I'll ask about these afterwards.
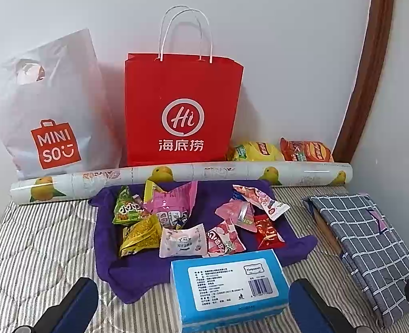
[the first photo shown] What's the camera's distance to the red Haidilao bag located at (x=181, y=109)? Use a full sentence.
The range from the camera to the red Haidilao bag located at (x=181, y=109) is 0.483m.
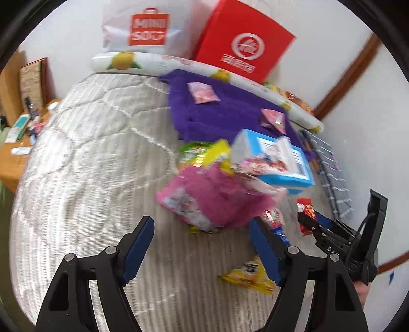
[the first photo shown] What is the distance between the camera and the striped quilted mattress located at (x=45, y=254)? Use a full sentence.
In camera coordinates, the striped quilted mattress located at (x=45, y=254) has a depth of 0.348m.
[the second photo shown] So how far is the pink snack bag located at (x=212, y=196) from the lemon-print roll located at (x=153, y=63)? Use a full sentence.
The 3D distance between the pink snack bag located at (x=212, y=196) and the lemon-print roll located at (x=153, y=63) comes to 0.333m.
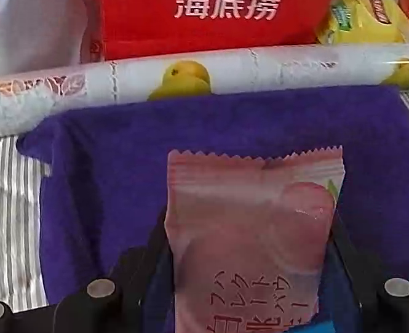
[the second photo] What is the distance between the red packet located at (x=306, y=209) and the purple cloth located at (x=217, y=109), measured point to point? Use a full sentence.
From the red packet located at (x=306, y=209) to the purple cloth located at (x=217, y=109) it is 0.275m.
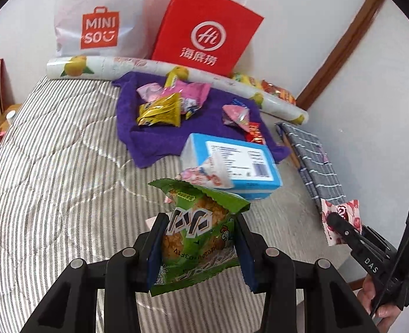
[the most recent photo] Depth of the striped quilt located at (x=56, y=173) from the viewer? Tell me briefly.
The striped quilt located at (x=56, y=173) sits 0.195m from the camera.
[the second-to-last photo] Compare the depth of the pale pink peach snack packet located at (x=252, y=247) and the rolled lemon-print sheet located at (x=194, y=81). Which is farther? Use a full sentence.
Comparing the pale pink peach snack packet located at (x=252, y=247) with the rolled lemon-print sheet located at (x=194, y=81), the object at greater depth is the rolled lemon-print sheet.
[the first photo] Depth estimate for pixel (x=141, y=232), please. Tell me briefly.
Pixel (x=141, y=232) lies at roughly 0.362m from the camera.
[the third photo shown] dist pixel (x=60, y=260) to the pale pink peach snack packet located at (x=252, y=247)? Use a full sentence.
distance from pixel (x=60, y=260) to the pale pink peach snack packet located at (x=252, y=247) is roughly 0.183m
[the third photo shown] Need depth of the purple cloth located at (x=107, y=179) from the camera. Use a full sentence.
The purple cloth located at (x=107, y=179) has a depth from the camera of 0.309m.
